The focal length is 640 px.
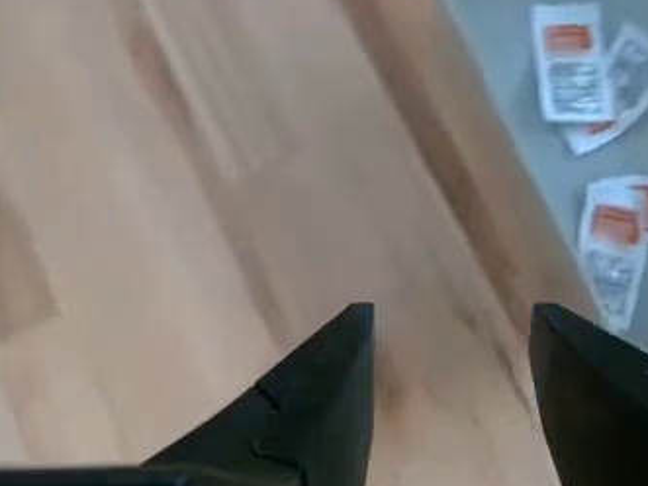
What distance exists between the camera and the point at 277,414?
0.07m

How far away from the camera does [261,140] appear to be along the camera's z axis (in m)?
0.31

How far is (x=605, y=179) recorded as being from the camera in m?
0.28

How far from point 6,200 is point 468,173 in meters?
0.22

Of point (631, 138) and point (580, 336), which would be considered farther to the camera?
point (631, 138)

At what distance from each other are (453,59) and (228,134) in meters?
0.11

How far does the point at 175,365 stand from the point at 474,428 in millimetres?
137

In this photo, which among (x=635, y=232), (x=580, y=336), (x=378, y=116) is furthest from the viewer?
(x=378, y=116)

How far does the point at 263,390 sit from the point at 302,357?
0.41 inches

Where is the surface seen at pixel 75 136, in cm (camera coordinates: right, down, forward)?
(-11.9, -5.2, 32.1)

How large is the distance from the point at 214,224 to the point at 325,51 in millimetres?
99

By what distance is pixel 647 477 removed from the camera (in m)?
0.06

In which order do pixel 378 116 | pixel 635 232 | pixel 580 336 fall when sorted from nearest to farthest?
pixel 580 336, pixel 635 232, pixel 378 116

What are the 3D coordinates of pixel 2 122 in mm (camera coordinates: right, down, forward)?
(-155, -59, 327)

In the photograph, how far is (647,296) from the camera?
0.26 meters

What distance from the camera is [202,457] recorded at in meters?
0.06

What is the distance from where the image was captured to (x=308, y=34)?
12.19 inches

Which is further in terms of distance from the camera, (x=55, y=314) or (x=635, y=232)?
(x=55, y=314)

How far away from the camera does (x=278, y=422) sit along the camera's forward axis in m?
0.07

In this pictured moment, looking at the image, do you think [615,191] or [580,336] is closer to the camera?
[580,336]

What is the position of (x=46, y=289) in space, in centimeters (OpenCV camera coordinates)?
(-12.8, 2.1, 31.3)

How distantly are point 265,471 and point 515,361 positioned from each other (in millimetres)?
239

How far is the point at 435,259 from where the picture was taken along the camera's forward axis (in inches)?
11.30
